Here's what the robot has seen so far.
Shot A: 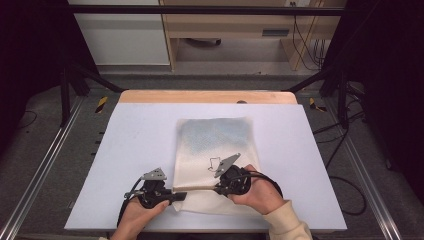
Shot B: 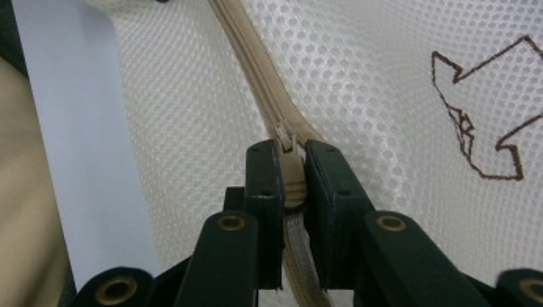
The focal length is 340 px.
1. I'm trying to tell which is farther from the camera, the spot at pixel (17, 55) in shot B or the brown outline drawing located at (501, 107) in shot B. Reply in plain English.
The spot at pixel (17, 55) in shot B, I'd say.
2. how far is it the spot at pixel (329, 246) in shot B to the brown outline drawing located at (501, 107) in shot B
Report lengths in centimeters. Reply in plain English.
Around 12.5 cm.
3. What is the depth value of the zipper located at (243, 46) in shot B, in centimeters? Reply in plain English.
11.1 cm from the camera.
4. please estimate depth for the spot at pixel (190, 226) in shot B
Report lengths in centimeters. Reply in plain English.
13.0 cm or so.
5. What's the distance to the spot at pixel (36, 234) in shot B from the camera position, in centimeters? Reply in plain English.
Somewhere near 19.3 cm.
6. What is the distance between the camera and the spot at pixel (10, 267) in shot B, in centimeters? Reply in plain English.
It's about 18.3 cm away.
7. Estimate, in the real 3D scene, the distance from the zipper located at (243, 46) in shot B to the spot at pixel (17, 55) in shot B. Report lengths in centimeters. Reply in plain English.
Just about 21.4 cm.
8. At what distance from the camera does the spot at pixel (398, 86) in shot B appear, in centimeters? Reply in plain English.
It's roughly 12.3 cm from the lens.
